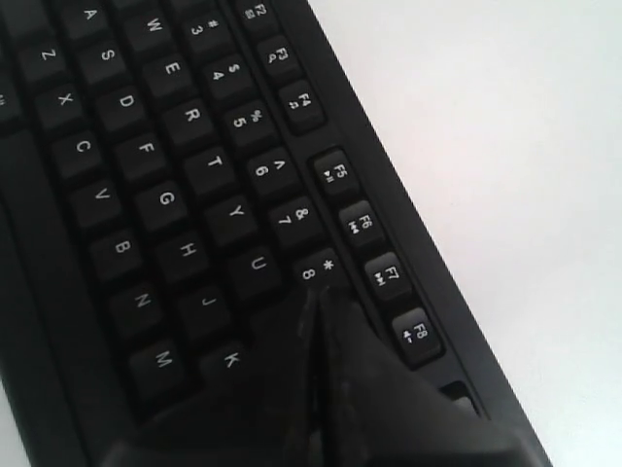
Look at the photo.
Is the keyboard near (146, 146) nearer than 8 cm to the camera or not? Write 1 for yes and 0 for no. 0
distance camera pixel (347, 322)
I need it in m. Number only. 0.096
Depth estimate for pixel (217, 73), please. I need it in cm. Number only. 17.0
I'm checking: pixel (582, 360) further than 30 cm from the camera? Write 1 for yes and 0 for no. 0
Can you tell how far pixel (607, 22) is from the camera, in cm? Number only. 20.1
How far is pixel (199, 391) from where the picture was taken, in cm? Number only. 14.7
